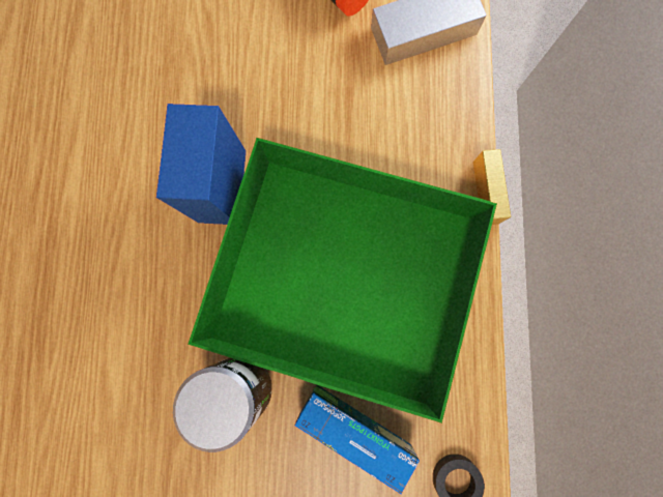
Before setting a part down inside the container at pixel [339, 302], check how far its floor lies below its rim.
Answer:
approx. 3 inches
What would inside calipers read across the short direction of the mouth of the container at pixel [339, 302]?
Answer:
approx. 9 inches
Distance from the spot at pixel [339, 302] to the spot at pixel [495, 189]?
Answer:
approx. 9 inches
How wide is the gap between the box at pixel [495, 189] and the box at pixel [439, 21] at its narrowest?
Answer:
approx. 6 inches
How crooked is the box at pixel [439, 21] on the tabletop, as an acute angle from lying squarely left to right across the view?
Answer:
approx. 19°
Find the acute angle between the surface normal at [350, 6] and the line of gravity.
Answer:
approx. 90°
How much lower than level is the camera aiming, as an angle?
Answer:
approx. 82°
